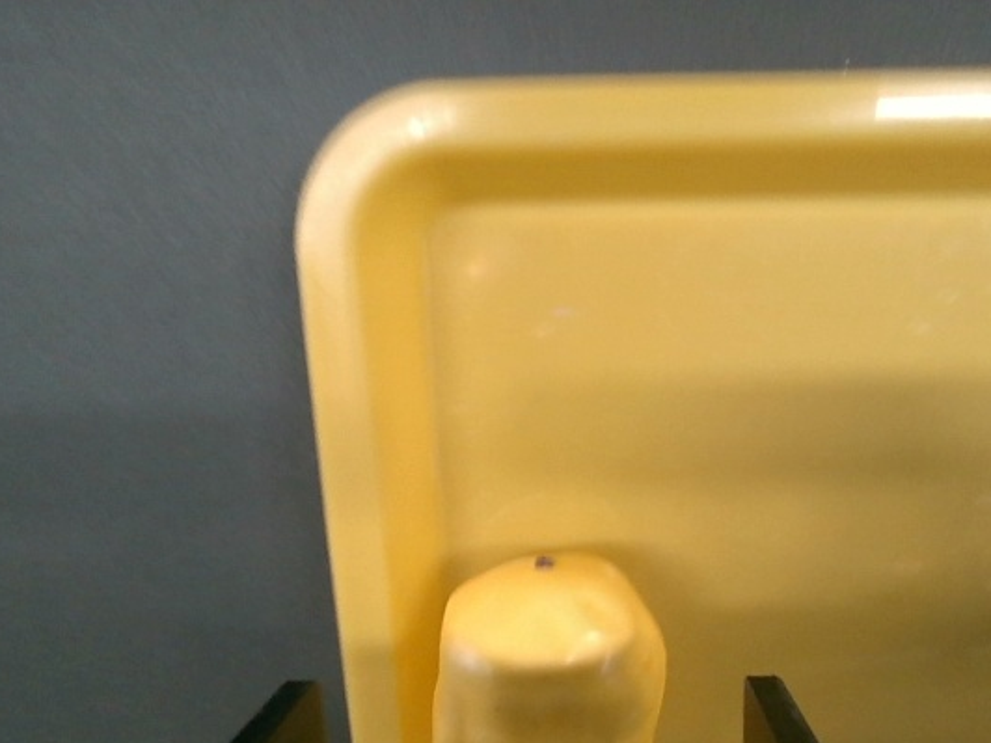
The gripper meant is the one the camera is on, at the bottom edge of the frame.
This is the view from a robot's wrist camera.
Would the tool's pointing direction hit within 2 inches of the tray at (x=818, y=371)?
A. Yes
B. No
B

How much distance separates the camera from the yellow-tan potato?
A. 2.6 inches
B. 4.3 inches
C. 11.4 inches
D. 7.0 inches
D

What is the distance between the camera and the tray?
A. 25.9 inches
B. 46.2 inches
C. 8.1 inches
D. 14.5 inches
C

